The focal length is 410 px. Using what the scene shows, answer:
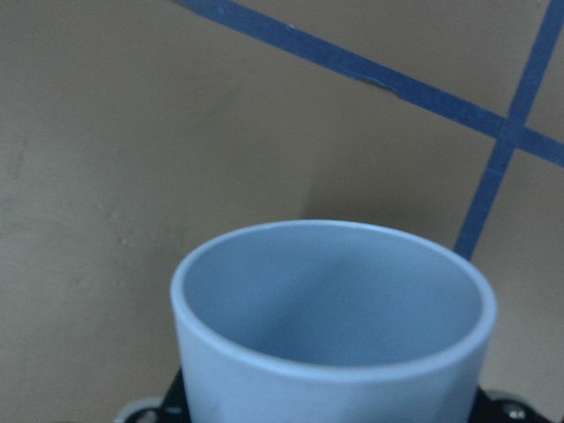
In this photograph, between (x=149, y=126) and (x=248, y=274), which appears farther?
(x=149, y=126)

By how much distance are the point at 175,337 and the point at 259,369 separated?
0.103 m

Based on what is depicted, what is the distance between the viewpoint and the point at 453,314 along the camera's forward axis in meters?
0.142

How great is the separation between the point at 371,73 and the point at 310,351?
117 mm

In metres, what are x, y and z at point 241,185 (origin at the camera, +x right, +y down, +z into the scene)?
(-0.018, -0.012, 0.174)

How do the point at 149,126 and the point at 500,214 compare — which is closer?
the point at 149,126

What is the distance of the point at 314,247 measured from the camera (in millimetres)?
150

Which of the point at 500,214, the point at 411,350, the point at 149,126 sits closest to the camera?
the point at 411,350

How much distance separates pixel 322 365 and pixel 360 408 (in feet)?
0.242

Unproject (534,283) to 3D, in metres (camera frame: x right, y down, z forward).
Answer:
(0.121, 0.034, 0.196)

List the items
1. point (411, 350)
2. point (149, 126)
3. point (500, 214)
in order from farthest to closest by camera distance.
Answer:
1. point (500, 214)
2. point (149, 126)
3. point (411, 350)

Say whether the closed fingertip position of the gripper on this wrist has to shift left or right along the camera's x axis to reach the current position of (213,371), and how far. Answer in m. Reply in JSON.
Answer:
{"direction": "left", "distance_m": 0.029}

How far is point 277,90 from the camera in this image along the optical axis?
6.71 inches

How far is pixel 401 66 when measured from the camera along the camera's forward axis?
0.175 meters

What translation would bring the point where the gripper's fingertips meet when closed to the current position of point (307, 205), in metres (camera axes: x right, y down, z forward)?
(-0.001, -0.061, 0.018)

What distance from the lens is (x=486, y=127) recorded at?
18.3 centimetres

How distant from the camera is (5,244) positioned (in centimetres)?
16.7

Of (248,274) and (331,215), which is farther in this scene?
(331,215)

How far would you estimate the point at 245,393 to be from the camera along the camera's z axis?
94 mm

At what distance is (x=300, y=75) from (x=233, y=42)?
0.100ft

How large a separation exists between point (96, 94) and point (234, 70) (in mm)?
56

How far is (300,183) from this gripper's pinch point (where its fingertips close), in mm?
72

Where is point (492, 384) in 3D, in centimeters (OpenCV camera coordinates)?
(10.3, 8.5, 20.1)

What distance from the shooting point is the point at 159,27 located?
0.532ft

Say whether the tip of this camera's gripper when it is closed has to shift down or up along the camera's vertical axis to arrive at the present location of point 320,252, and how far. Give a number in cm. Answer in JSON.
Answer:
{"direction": "up", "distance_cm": 4.3}

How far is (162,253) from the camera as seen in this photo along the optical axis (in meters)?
0.175

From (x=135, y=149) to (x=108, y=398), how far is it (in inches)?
4.36
